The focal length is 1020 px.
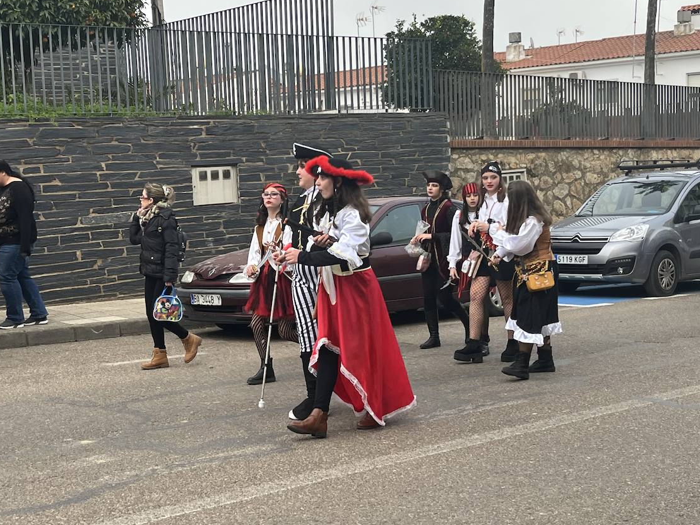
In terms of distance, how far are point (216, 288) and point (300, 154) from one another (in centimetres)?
459

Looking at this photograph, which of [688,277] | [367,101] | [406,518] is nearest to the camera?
[406,518]

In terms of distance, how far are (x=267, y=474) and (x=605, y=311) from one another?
314 inches

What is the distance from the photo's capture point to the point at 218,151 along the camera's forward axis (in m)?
15.4

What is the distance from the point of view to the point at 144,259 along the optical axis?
881cm

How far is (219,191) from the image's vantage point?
15498 mm

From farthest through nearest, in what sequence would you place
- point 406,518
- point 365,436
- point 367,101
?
point 367,101 > point 365,436 > point 406,518

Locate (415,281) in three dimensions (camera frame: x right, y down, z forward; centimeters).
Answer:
(74, 22, 1149)

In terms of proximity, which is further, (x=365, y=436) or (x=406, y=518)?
(x=365, y=436)

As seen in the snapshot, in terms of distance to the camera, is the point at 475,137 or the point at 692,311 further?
the point at 475,137

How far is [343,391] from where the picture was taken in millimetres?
6527

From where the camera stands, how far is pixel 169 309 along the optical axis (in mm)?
8748

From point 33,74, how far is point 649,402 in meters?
9.66

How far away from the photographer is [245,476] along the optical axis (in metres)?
5.39

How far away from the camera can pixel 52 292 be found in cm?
1360

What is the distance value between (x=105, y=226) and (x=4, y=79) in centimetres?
237

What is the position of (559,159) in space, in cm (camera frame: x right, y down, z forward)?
(467, -230, 2283)

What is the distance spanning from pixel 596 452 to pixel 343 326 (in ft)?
5.35

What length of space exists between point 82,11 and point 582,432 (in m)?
10.8

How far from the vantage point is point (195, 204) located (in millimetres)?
15205

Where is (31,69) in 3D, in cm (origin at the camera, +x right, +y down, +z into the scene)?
(-426, -259, 1352)

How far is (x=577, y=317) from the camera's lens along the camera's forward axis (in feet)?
39.6

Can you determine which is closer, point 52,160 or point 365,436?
point 365,436
